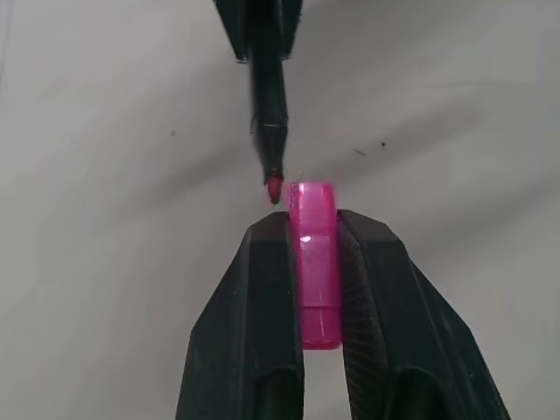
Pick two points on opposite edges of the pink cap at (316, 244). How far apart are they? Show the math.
Actual size: about 3.3 cm
Edge pixels: (310, 183), (327, 348)
Apparent size = sqrt((327 - 310)^2 + (348 - 183)^2) = 166 px
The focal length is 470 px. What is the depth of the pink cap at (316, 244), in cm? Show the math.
Depth = focal length * actual size / apparent size = 470 * 3.3 / 166 = 9.3 cm
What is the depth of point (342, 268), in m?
0.086
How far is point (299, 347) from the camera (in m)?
0.062
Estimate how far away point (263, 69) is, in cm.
11.6
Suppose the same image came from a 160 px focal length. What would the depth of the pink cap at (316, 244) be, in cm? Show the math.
Depth = focal length * actual size / apparent size = 160 * 3.3 / 166 = 3.2 cm
